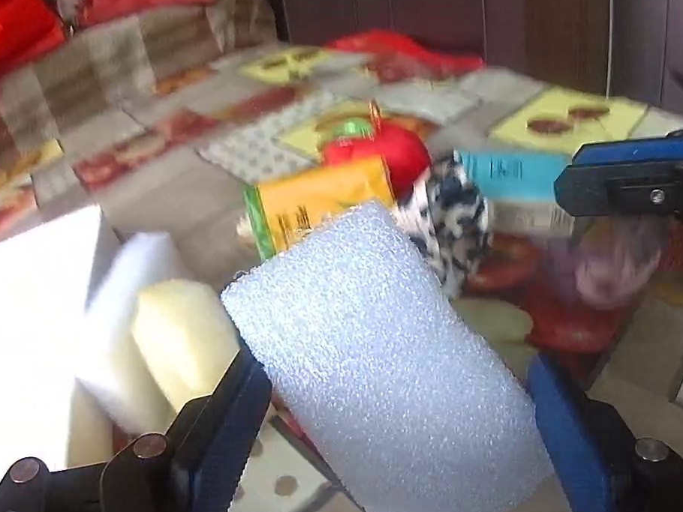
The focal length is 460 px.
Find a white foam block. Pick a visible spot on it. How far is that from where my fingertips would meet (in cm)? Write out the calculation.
Where the fingertips would meet: pixel (396, 367), depth ≈ 13.1 cm
White foam block: pixel (405, 399), depth ≈ 10.4 cm
Ahead = object depth - fingertip depth = 10.4 - 13.1 = -2.7 cm
Right of the fingertips ≈ 0.2 cm
Down from the fingertips ≈ 0.1 cm
Total distance = √(ahead² + right² + down²) = √((-2.7)² + 0.2² + 0.1²) = 2.7 cm
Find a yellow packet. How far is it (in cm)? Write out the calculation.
Position in the image: (289, 207)
Edges: (251, 224), (389, 185)
Size in pixels = √((389 - 251)² + (224 - 185)²) = 143 px
Actual size ≈ 7.2 cm
Depth = focal length · actual size / size in pixels = 460 · 7.2 / 143 = 23.2 cm
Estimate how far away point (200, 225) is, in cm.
30.5
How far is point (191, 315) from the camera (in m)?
0.138
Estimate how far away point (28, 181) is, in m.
0.432
